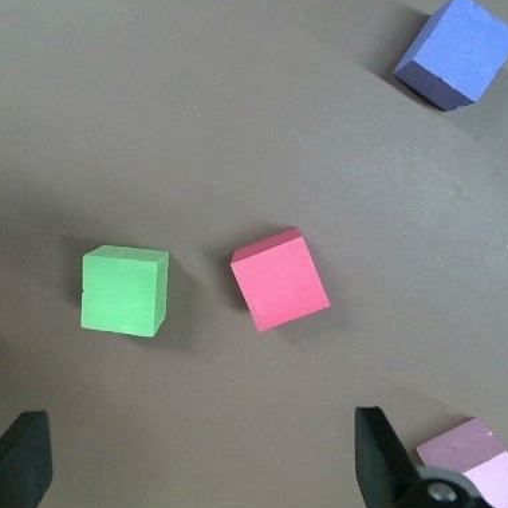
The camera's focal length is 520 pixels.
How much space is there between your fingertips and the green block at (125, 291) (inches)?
9.9
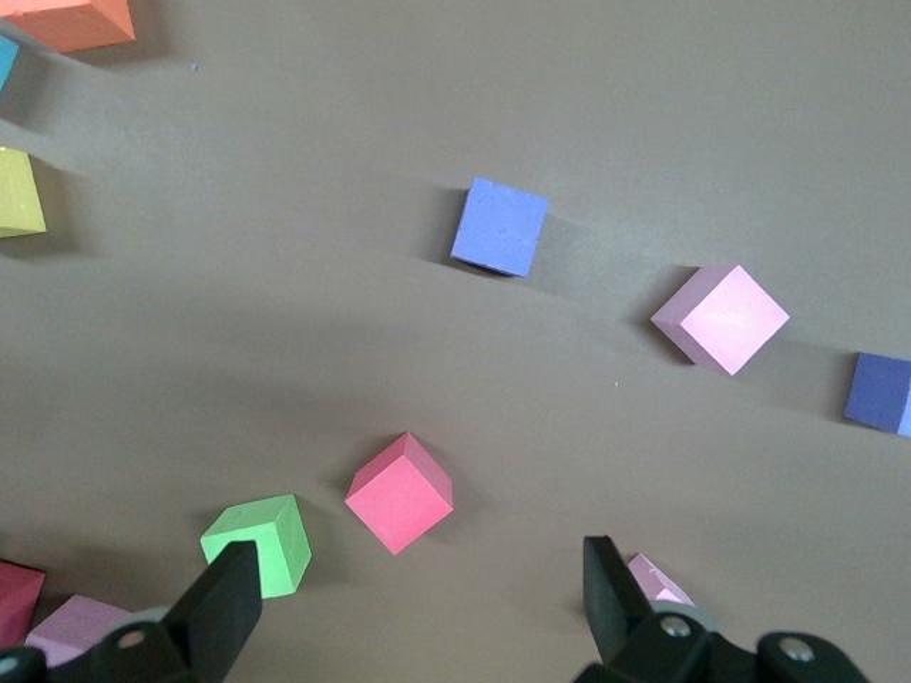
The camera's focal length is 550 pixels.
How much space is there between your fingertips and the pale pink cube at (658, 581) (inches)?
14.3
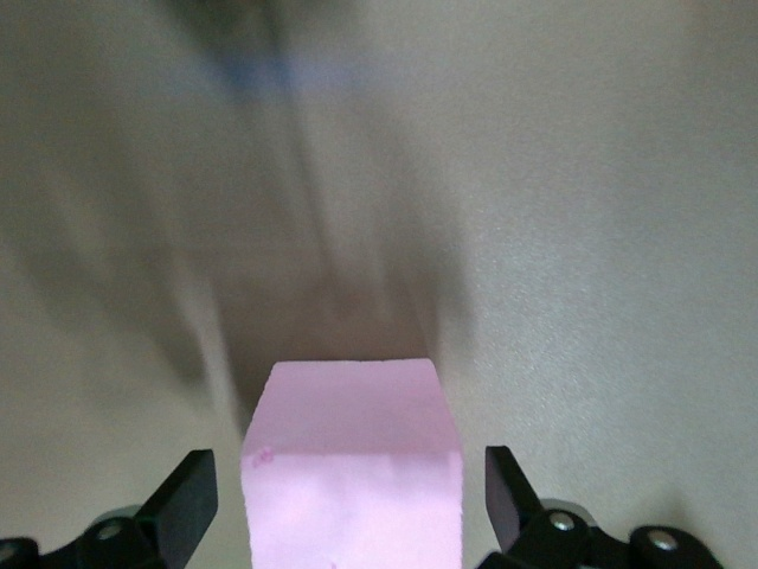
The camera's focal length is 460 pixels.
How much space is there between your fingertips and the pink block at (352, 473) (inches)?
1.5
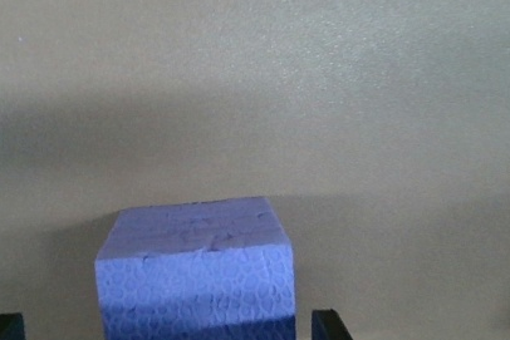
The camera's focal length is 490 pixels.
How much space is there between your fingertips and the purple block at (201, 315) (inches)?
1.0
